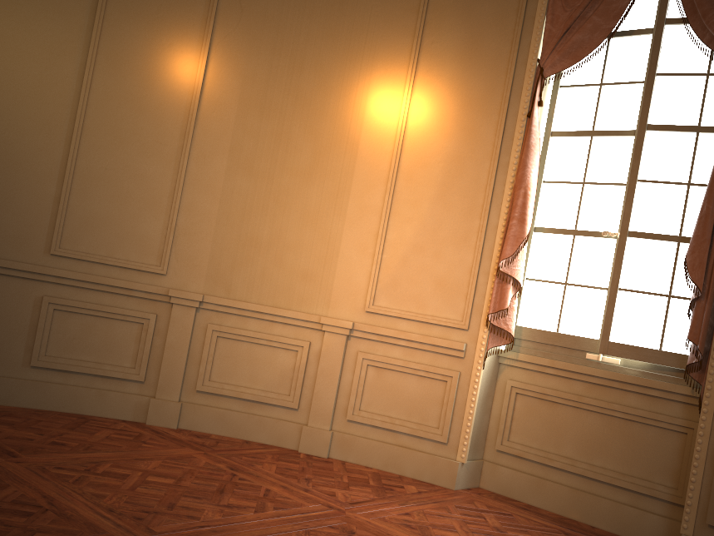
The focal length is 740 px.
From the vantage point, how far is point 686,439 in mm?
3839

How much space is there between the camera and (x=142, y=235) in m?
4.91

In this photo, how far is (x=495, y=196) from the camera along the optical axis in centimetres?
455

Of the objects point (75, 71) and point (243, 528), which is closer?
point (243, 528)

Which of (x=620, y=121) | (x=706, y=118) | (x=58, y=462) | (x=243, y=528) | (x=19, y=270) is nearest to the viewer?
(x=243, y=528)

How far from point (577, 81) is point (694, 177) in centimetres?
105

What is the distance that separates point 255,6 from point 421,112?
4.36ft

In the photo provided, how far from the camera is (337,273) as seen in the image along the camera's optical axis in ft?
15.9

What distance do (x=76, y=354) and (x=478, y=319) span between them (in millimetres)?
2564

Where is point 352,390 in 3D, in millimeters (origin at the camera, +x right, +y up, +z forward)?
(-31, -791, 4735)

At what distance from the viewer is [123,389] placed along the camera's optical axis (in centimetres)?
487

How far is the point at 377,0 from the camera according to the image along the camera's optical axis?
4965mm

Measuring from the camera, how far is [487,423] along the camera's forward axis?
15.2 ft

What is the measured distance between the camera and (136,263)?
488 centimetres

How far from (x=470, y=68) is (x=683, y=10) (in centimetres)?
129

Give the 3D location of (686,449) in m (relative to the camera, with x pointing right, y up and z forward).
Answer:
(1.76, -0.97, 3.81)

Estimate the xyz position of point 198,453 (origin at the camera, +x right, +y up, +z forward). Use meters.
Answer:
(-0.91, -1.06, 4.26)

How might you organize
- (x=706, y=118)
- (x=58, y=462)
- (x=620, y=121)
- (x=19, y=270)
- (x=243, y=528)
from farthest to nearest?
(x=19, y=270) → (x=620, y=121) → (x=706, y=118) → (x=58, y=462) → (x=243, y=528)

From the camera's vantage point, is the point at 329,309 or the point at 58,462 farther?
the point at 329,309

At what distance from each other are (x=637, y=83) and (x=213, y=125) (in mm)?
2698

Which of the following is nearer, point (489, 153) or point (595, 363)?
point (595, 363)

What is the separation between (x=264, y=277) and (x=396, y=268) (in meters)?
0.89

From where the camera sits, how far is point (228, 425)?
485cm
